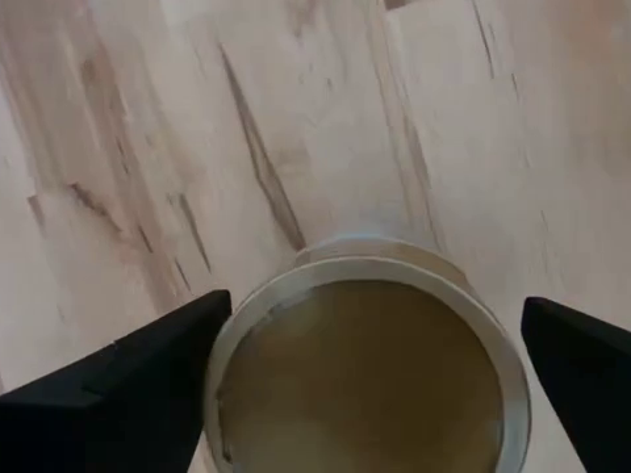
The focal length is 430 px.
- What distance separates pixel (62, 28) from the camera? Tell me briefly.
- Its depth is about 192 millimeters.
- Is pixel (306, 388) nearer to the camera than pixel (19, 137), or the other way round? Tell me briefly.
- Pixel (306, 388), I think.
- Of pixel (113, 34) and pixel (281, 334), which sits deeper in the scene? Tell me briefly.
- Pixel (113, 34) is more distant.
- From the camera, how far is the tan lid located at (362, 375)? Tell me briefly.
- About 75 millimeters.
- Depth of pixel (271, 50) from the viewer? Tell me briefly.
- 180 millimeters from the camera.
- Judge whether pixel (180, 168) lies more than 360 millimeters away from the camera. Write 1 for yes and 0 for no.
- 0
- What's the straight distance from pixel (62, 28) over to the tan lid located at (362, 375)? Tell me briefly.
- I get 203 millimeters.
